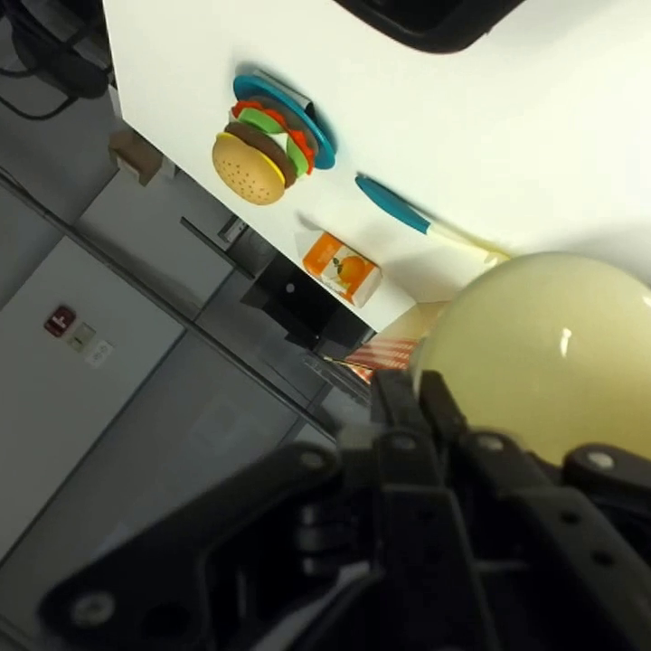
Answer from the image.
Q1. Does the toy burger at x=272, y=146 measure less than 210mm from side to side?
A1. yes

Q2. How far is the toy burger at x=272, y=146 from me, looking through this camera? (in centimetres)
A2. 48.4cm

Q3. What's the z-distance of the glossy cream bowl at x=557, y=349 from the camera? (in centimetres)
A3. 19.8cm

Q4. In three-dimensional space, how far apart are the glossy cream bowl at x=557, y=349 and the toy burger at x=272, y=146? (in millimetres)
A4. 330mm

